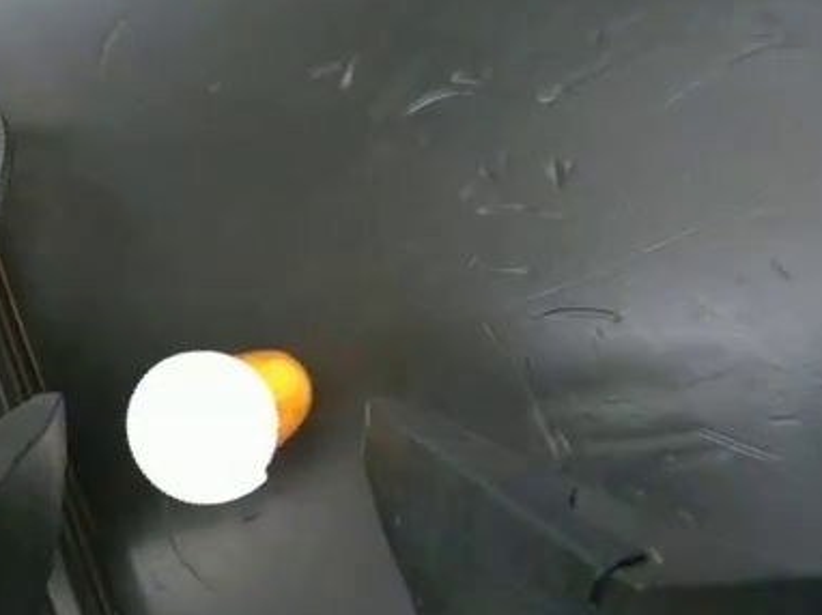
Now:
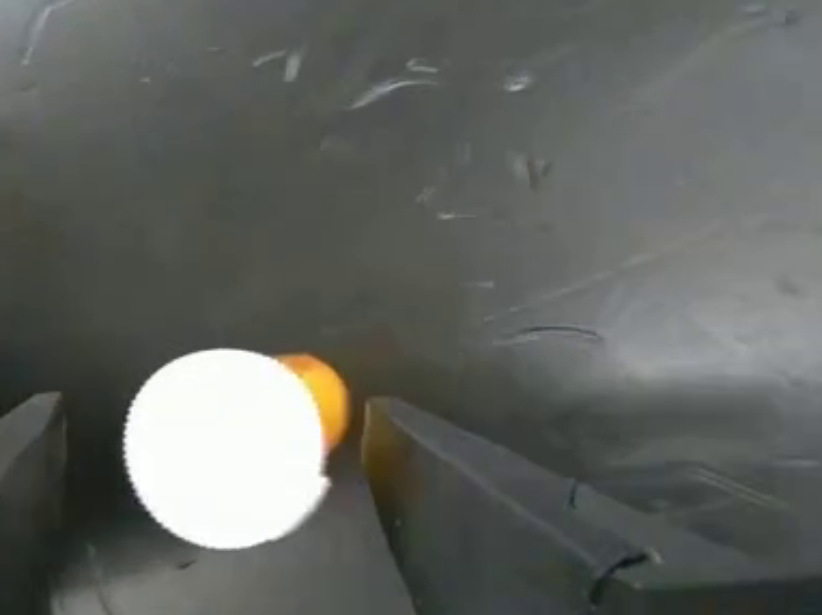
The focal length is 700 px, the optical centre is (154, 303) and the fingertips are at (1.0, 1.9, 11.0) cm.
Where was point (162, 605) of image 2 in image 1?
[228, 553]
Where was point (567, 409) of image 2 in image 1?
[586, 379]
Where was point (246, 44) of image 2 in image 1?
[302, 57]
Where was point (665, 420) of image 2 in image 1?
[673, 388]
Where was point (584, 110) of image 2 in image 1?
[608, 119]
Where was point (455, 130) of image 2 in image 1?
[492, 136]
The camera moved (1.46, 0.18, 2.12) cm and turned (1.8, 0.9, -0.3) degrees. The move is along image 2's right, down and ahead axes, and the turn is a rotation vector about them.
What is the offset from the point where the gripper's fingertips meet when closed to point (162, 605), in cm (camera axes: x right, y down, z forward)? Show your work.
Same point in image 1: (228, 553)
Lens distortion: small
Without the rotation = (228, 553) rotated by (-1.8, -0.9, 0.3) degrees = (216, 578)
Disparity in x = 216 - 162 = 54 px
Pixels from centre = 216 - 154 = 62 px
Depth = (focal length * move right - pixels from centre * move ahead) / disparity = (700 * 1.46 - 62 * 2.12) / 54 = (1022 - 131.44) / 54 = 890.56 / 54 = 16.5 cm
Right of the camera = (x - centre x) * depth / focal length = (162 - 154) * 16.5 / 700 = 0.2 cm
Down from the camera = (y - centre y) * depth / focal length = (605 - 303) * 16.5 / 700 = 7.1 cm
From the fingertips = (right, down, depth) - fingertips = (0.2, 7.1, 16.5) - (1.0, 1.9, 11.0) = (-0.8, 5.2, 5.5) cm
Between the fingers? no
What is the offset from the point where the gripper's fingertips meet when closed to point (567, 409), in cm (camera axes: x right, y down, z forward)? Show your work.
Same point in image 1: (586, 379)
Lens distortion: small
Without the rotation = (586, 379) rotated by (-1.8, -0.9, 0.3) degrees = (572, 403)
Disparity in y = 403 - 409 = -6 px, too small to triangulate
Depth by eye ~ 13.3 cm
Right of the camera = (x - centre x) * depth / focal length = (567 - 154) * 13.3 / 700 = 7.8 cm
Down from the camera = (y - centre y) * depth / focal length = (409 - 303) * 13.3 / 700 = 2.0 cm
From the fingertips = (right, down, depth) - fingertips = (7.8, 2.0, 13.3) - (1.0, 1.9, 11.0) = (6.8, 0.1, 2.3) cm
Between the fingers? no
